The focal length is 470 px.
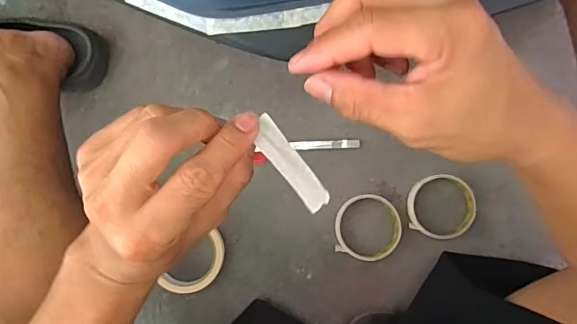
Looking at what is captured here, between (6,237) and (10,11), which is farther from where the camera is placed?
(10,11)

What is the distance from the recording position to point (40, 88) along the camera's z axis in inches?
21.40

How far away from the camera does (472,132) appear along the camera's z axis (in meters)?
0.239

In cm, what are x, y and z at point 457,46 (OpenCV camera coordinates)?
(7.7, -5.3, 21.3)

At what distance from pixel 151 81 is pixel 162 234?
45.2cm

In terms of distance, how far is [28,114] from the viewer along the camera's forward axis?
20.35 inches

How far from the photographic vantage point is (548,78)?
2.139 ft

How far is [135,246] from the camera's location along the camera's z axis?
0.228 metres

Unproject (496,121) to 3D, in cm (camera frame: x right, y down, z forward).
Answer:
(10.4, -2.0, 23.5)

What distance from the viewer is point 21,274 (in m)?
0.439

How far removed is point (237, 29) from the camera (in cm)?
44.1

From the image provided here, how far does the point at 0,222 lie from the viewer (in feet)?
1.506

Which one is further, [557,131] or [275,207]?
[275,207]

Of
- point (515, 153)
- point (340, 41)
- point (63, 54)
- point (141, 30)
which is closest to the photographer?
point (340, 41)

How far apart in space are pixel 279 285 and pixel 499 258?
0.289m

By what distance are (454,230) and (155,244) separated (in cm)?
49.6

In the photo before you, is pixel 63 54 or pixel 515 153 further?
pixel 63 54

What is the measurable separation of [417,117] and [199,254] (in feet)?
1.442

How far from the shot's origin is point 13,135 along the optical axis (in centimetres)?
50.0

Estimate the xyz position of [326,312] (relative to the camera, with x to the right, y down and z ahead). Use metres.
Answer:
(0.050, 0.199, 0.623)

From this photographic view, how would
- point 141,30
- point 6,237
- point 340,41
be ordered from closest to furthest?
point 340,41 → point 6,237 → point 141,30

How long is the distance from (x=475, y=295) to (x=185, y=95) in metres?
0.440

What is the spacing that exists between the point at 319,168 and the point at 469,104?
16.33 inches
